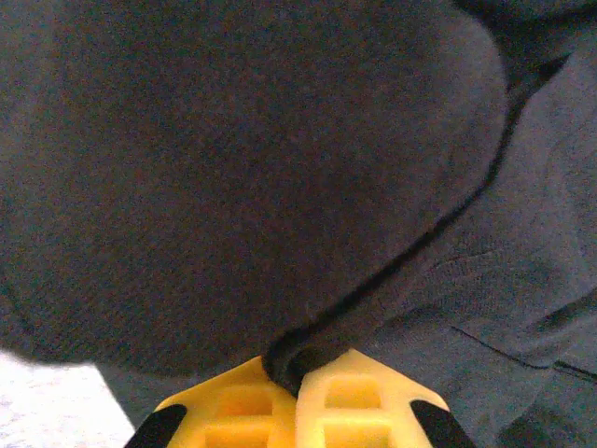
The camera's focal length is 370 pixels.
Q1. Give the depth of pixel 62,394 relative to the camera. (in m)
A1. 0.148

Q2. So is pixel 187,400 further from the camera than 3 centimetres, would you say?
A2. yes

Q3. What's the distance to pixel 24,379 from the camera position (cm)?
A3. 14.5

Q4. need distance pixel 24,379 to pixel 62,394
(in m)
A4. 0.015

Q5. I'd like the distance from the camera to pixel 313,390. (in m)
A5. 0.068

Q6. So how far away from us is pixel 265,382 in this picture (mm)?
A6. 72

